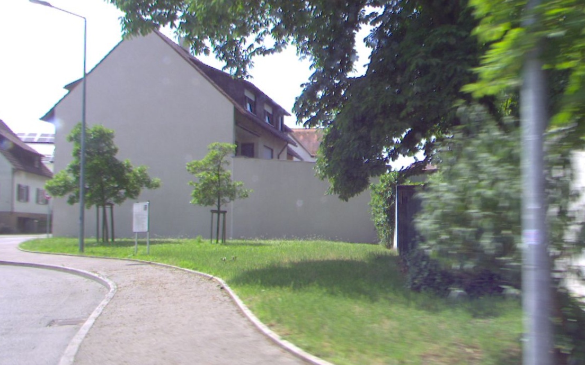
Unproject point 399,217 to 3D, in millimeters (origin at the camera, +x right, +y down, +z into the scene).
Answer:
(3333, 1023, 15772)

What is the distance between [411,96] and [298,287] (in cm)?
409

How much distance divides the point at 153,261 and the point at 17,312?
288 inches

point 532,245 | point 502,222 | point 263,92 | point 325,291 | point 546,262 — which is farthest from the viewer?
point 263,92

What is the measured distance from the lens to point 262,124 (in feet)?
101

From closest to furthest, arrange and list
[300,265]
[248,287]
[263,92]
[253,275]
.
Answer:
[248,287]
[253,275]
[300,265]
[263,92]

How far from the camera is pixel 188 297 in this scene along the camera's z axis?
900 cm

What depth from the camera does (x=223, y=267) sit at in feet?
39.3

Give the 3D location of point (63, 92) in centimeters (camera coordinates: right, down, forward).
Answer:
(-1210, -464, 3065)

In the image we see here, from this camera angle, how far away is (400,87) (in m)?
11.1

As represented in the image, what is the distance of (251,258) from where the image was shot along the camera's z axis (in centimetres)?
1289

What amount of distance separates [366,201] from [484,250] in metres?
23.6

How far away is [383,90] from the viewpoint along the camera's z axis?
34.0 ft

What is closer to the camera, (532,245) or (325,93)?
(532,245)

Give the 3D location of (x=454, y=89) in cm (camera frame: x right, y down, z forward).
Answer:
(312, -174, 973)

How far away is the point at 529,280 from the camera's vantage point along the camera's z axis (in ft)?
12.2

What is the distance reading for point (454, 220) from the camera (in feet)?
13.6

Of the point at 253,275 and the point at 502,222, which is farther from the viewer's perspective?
the point at 253,275

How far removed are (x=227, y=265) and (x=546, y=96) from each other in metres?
9.90

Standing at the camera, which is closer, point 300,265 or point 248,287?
point 248,287

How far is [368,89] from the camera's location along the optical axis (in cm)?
1060

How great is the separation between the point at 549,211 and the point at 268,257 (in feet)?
35.4

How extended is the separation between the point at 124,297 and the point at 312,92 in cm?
746
